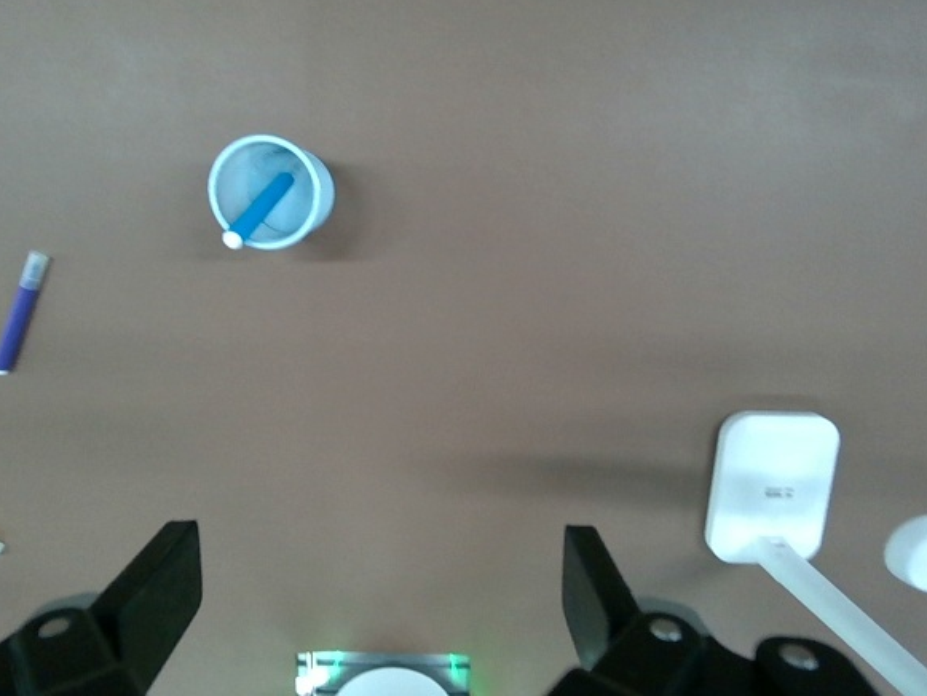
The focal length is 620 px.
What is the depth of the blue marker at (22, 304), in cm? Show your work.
Actual span ≈ 13.2 cm
Endpoints: (0, 374), (40, 252)
Apparent span = √((40 − 0)² + (374 − 252)²) = 128 px
Distance from the camera = focal length × actual span ÷ apparent span = 620 × 13.2 ÷ 128 = 63.9 cm
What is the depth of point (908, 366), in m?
0.64
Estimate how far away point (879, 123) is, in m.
0.59
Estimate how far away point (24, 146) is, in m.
0.58
